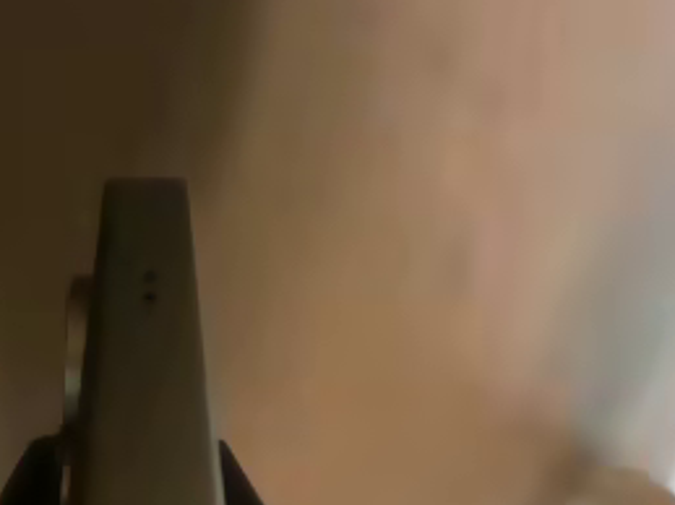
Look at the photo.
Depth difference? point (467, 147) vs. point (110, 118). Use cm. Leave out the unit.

10.5

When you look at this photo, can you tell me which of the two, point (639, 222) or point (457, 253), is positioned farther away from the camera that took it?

point (639, 222)

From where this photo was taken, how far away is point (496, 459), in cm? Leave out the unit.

42.3

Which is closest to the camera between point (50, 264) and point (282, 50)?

point (50, 264)

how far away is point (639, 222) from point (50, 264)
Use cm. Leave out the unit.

34.3

